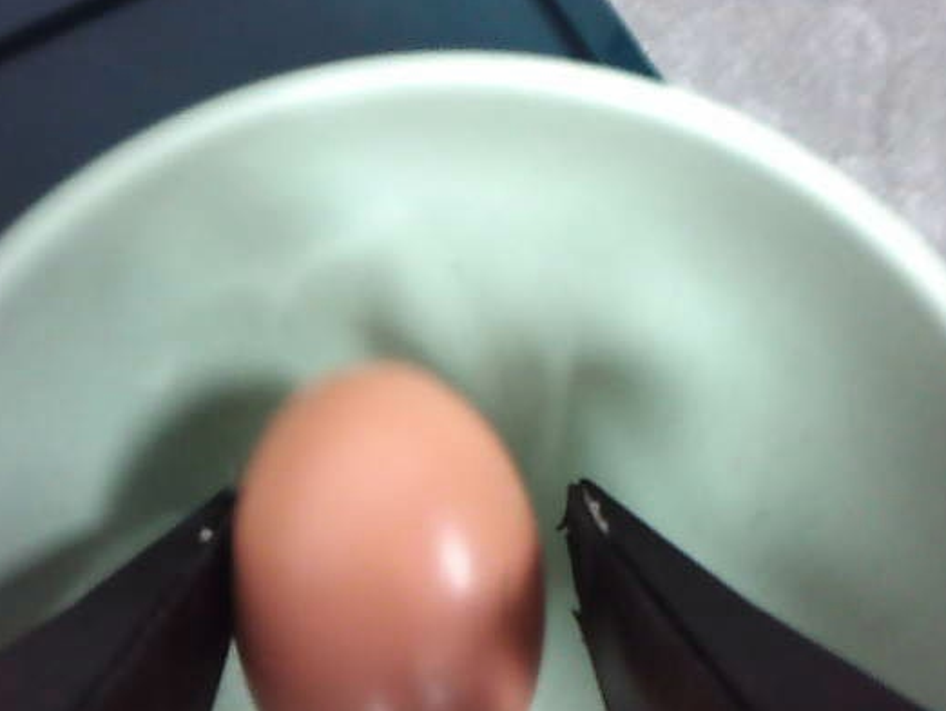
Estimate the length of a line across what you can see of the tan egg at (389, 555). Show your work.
True size ≈ 3.8 cm
Endpoints: (234, 555), (539, 555)
Size in the image = 539 - 234 = 305 px
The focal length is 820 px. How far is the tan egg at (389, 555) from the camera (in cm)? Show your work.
Depth = focal length × true size / size in the image = 820 × 3.8 / 305 = 10.2 cm
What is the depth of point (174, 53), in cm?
16.1
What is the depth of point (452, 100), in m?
0.11
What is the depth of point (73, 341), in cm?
10.9
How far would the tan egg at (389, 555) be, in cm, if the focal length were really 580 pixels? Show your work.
Depth = focal length × true size / size in the image = 580 × 3.8 / 305 = 7.2 cm
